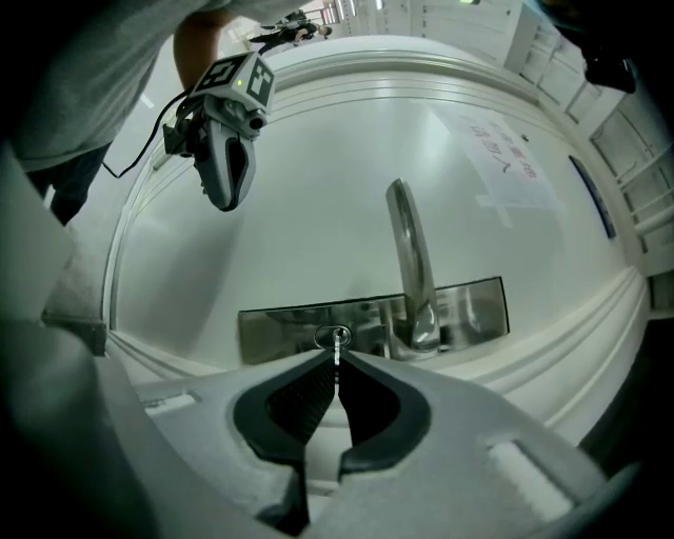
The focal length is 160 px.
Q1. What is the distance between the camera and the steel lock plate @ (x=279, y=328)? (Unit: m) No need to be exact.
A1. around 0.16 metres

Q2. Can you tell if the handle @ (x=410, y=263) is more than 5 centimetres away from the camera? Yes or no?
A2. yes

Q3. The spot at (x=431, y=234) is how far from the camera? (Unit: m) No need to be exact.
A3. around 0.17 metres

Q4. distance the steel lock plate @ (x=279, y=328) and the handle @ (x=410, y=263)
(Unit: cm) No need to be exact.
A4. around 14 centimetres

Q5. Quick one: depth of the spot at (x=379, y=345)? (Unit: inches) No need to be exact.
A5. around 5 inches

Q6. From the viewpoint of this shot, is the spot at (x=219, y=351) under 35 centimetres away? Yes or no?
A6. yes

